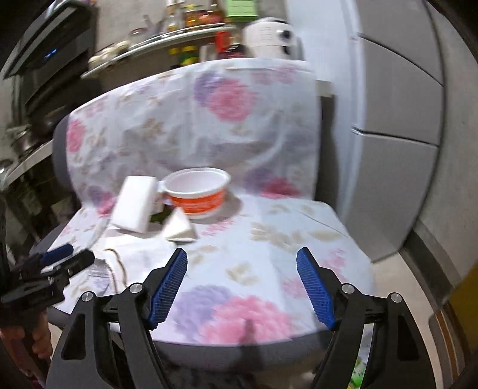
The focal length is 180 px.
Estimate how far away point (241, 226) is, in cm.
35.6
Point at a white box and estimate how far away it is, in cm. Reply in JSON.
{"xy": [134, 206], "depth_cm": 28.3}
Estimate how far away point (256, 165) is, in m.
0.436
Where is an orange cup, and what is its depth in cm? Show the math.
Location: (197, 194)
Endpoints: (169, 198), (227, 187)
Size in pixels = sqrt((227 - 169)^2 + (198 - 187)^2) = 59 px
Real size ≈ 11.8 cm
Depth = focal length * real size / size in pixels = 180 * 11.8 / 59 = 36.0 cm
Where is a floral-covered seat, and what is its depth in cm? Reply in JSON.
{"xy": [269, 239], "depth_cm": 31.2}
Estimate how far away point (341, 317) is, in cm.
5.5
